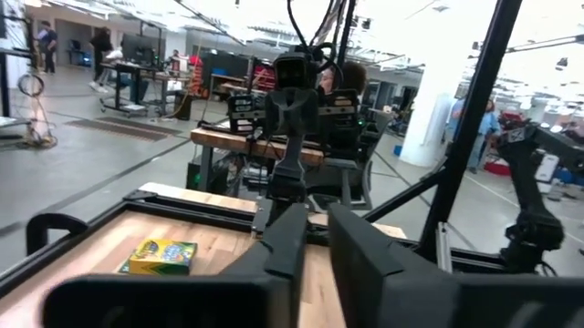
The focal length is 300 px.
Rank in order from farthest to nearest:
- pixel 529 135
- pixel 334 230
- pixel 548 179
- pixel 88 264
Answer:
pixel 548 179, pixel 529 135, pixel 88 264, pixel 334 230

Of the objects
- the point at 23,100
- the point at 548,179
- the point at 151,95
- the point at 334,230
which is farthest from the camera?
the point at 151,95

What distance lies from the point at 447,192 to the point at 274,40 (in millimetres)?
4980

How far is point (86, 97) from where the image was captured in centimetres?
552.7

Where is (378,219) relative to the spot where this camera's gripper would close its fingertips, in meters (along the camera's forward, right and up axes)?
(0.590, 0.190, -0.106)

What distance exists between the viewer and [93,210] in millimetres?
2297

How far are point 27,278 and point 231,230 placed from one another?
1.189ft

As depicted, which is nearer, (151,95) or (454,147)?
(454,147)

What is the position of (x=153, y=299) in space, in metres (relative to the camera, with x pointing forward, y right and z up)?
(0.034, -0.016, -0.015)

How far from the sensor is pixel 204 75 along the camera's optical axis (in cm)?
532.9

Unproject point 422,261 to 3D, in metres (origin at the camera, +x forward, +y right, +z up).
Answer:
(0.065, 0.029, -0.021)

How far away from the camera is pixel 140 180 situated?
296.7cm

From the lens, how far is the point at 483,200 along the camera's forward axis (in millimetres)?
4244

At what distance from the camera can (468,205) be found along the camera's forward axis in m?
3.94

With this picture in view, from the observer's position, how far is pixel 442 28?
14.861 ft

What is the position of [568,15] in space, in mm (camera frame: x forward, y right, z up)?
(3940, 3694, 2023)

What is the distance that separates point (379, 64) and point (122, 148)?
13.807ft

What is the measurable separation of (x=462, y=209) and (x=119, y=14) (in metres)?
6.25

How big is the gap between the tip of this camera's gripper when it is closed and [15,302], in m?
0.53

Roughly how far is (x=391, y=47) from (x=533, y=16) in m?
1.90

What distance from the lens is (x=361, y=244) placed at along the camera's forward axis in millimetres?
73

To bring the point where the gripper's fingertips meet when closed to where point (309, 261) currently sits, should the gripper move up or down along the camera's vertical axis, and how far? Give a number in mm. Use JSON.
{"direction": "down", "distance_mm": 187}

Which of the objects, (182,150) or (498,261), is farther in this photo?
(182,150)

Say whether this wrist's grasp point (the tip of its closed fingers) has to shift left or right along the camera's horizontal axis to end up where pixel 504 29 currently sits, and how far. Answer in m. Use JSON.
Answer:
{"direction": "right", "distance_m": 0.409}

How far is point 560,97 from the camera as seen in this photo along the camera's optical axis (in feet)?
15.12

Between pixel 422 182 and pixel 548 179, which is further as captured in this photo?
pixel 548 179

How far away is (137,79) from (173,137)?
149.3 cm
